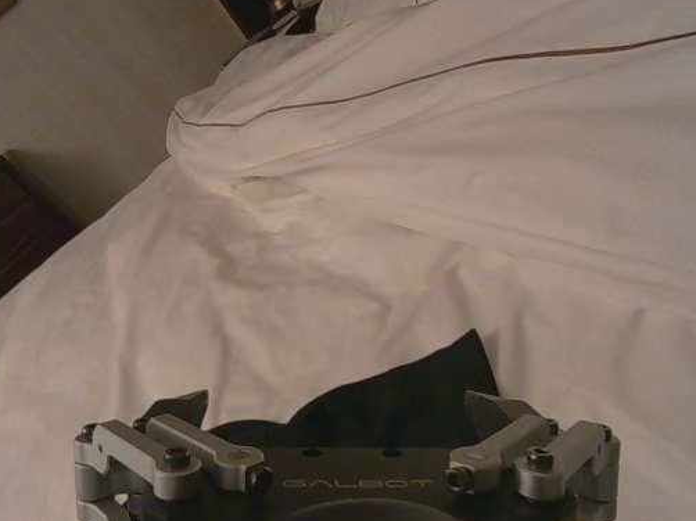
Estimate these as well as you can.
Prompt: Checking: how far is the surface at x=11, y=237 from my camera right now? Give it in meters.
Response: 2.607 meters

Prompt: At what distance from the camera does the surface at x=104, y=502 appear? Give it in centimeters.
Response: 14.9 centimeters

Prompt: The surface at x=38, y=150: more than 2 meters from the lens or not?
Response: yes

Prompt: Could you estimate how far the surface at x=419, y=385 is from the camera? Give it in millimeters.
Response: 399 millimeters

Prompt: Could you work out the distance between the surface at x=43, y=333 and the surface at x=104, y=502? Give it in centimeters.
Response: 95.8 centimeters

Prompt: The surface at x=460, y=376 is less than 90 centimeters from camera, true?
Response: yes

